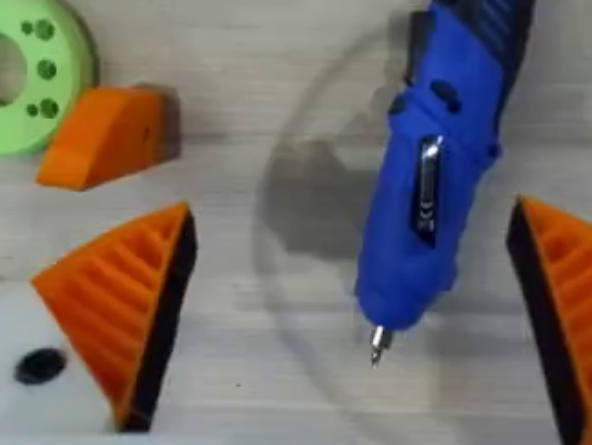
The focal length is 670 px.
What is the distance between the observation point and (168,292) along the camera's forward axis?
15.8cm

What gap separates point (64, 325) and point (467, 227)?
244 millimetres

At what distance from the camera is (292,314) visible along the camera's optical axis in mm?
365

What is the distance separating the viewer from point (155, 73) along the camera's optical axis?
349 mm

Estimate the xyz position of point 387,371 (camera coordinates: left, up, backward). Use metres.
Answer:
(-0.050, -0.081, -0.365)

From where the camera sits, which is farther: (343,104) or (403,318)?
(343,104)

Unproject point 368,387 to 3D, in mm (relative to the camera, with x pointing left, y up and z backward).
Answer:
(-40, -90, -368)

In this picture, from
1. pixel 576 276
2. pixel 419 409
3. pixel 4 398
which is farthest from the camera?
pixel 419 409

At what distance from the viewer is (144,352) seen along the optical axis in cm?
13.6

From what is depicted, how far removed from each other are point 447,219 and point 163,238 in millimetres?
169

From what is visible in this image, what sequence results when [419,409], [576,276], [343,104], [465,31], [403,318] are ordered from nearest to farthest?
[576,276] → [465,31] → [403,318] → [343,104] → [419,409]

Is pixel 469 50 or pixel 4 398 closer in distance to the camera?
pixel 4 398

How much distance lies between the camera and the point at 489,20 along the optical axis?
28.6 centimetres

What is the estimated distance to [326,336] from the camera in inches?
14.38

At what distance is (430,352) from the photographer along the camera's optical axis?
0.359m

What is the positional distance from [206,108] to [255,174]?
43mm

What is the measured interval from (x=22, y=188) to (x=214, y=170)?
0.348 ft

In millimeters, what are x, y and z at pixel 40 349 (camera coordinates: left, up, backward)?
(48, -24, -131)

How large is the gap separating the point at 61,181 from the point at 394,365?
7.74 inches

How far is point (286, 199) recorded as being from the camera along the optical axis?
0.353m

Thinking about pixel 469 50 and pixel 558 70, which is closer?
pixel 469 50

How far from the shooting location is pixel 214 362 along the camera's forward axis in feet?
1.237

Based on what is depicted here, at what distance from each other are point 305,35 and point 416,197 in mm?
104
